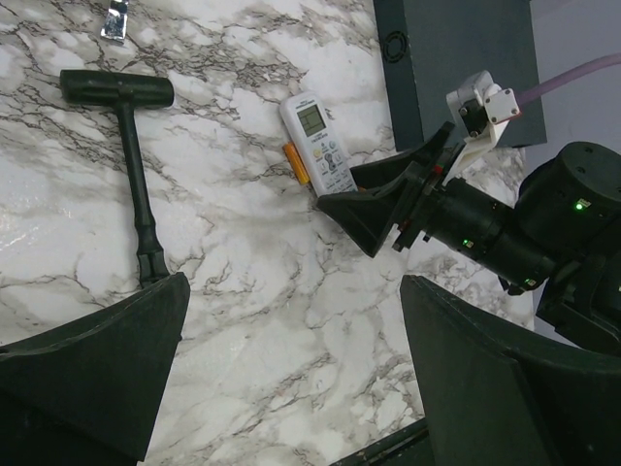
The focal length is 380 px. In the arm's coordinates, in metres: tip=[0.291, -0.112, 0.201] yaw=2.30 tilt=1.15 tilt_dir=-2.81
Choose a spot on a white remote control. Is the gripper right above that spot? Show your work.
White remote control: pixel (303, 112)
Going straight down, the gripper lands at: (146, 285)
Gap right in the picture ≈ 0.131 m
Gap up in the picture ≈ 0.169 m
Picture right, in the arm's axes = (cos(yaw), sin(yaw)) = (cos(2.30), sin(2.30)) = (-0.666, 0.746)
Picture up, in the arm's axes = (-sin(yaw), cos(yaw)) = (-0.746, -0.666)
Move = gap right × picture right + gap up × picture up = 0.131 × (-0.666, 0.746) + 0.169 × (-0.746, -0.666) = (-0.213, -0.015) m
Target = tip + move = (0.291, -0.112) + (-0.213, -0.015) = (0.078, -0.127) m
Length of the move = √((-0.213)² + (-0.015)²) = 0.214 m
Lined up (within 0.02 m)? 0.214 ≥ 0.02, so no
